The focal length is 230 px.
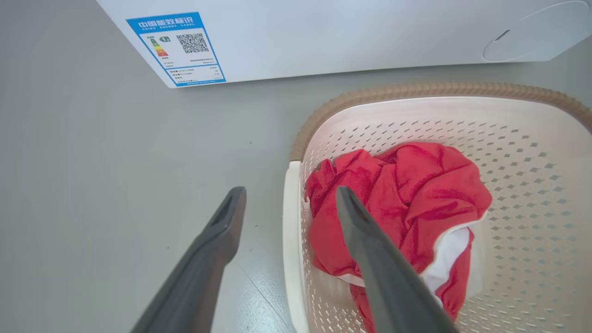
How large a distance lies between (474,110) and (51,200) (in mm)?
563

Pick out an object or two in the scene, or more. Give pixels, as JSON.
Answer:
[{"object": "blue label", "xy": [175, 48]}]

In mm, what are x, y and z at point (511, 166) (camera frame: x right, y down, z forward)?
(249, -10, 249)

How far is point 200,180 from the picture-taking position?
33.1 centimetres

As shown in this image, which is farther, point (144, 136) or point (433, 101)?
point (144, 136)

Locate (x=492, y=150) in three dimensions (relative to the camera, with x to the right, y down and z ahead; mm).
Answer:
(230, -30, 254)

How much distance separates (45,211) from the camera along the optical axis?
1.037 feet

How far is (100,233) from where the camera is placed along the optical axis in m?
0.312

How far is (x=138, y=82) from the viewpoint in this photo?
1.205ft

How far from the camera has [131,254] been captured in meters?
0.308

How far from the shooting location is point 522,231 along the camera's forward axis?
0.812 feet

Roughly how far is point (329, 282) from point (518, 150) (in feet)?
0.840

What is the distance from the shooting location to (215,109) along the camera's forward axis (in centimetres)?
34.4

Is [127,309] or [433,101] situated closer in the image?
[433,101]

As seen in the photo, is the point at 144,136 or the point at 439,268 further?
the point at 144,136

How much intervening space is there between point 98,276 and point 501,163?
0.533 meters

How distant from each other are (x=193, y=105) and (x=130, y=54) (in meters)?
0.163

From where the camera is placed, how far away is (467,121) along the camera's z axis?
23.8 centimetres
